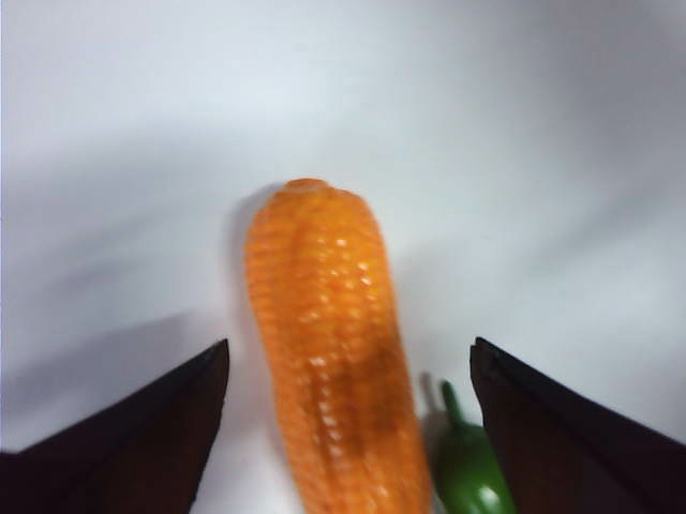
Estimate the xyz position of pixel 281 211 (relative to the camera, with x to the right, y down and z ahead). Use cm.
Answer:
(-2.2, -1.5, 15.3)

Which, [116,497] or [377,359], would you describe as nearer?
[116,497]

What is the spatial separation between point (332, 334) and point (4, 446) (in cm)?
11.4

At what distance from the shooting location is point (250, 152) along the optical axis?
0.655ft

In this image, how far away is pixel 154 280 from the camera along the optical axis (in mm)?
180

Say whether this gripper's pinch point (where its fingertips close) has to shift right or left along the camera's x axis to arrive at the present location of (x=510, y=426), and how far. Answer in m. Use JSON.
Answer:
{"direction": "right", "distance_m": 0.035}

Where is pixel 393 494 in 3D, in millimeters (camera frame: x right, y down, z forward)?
(12, 68, 140)

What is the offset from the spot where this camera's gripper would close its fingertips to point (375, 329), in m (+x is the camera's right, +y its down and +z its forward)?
(0.008, -0.005, 0.018)

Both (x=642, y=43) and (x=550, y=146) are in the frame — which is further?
(x=642, y=43)

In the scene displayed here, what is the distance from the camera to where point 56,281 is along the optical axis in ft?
0.565

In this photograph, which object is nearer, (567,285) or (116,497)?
(116,497)

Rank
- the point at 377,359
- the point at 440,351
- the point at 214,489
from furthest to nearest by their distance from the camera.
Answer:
1. the point at 440,351
2. the point at 214,489
3. the point at 377,359

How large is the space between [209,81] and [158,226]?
0.065 m

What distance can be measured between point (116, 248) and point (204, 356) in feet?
0.275

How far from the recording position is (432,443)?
0.628 ft

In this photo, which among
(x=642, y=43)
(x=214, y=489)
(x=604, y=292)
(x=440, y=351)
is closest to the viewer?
(x=214, y=489)

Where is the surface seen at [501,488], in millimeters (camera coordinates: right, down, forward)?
(48, 74, 156)

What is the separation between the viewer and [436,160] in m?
0.217

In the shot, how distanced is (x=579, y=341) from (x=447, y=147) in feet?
0.341

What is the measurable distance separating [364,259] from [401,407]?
0.156 ft

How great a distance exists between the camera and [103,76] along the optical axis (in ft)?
0.632

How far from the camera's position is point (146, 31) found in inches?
7.93

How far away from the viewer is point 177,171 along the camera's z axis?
191 mm

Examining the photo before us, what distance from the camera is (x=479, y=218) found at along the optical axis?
21.6 cm

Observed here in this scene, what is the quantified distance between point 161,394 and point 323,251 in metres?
0.066

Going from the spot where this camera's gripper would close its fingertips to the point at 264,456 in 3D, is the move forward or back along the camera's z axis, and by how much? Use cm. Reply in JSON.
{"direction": "forward", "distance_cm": 4.2}

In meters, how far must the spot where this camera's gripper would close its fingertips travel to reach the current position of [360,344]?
0.014
